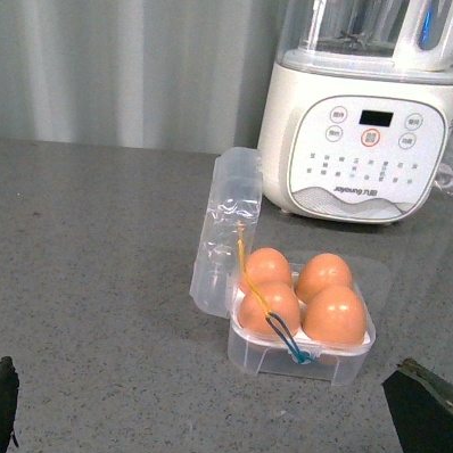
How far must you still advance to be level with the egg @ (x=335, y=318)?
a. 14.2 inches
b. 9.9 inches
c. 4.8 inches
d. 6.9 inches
d
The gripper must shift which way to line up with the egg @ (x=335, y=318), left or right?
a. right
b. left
a
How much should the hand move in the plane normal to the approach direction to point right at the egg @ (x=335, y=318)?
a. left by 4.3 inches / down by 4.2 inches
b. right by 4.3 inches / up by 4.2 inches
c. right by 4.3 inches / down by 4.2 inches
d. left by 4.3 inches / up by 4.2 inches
c
